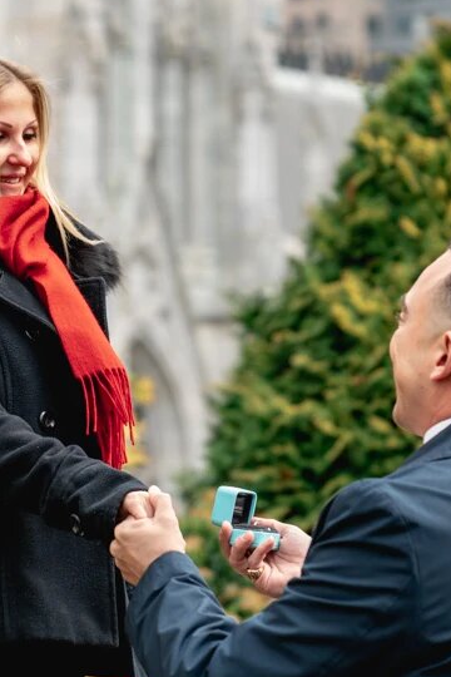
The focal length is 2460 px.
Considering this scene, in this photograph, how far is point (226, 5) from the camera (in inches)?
2760

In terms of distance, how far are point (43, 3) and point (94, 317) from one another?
59.3 m

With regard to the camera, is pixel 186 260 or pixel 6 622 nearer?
pixel 6 622

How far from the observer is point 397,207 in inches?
369

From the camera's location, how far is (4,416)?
13.2 ft

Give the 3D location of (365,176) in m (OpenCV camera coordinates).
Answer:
(0.54, -0.62, 9.43)

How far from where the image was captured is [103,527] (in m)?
3.90

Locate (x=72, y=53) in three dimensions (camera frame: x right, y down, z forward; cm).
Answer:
(-386, -717, 6155)

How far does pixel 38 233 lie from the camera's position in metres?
4.34

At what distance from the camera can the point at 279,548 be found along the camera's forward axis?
4.09m

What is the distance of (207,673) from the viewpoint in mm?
3471

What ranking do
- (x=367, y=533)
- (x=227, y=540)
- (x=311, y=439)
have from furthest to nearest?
1. (x=311, y=439)
2. (x=227, y=540)
3. (x=367, y=533)

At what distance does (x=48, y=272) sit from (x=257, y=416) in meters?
4.90

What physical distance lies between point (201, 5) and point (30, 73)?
66.8 meters

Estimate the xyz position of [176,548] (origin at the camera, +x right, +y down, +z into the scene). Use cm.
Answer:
(-7, 32, 374)

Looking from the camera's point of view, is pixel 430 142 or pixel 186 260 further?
pixel 186 260

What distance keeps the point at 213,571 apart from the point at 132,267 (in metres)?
56.3

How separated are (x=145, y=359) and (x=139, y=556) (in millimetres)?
63063

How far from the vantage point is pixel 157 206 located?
67.1m

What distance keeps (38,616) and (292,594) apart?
82 centimetres

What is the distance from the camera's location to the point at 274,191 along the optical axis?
73811 mm

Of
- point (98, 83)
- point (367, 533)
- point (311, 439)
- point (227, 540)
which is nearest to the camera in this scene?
point (367, 533)

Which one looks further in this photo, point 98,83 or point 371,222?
point 98,83
